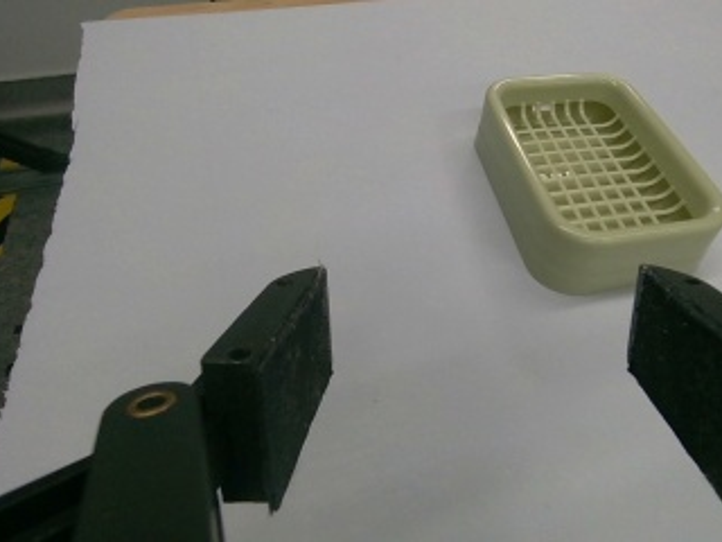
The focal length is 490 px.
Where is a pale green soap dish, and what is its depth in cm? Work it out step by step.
Pixel: (612, 202)
Edges: (506, 214), (678, 141)
Apparent size = √((678 - 506)² + (214 - 141)²) = 187 px
Actual size ≈ 9.3 cm
Distance from the camera = focal length · actual size / apparent size = 490 · 9.3 / 187 = 24.4 cm
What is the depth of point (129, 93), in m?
0.297
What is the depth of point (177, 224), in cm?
23.2
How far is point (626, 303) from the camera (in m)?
0.214
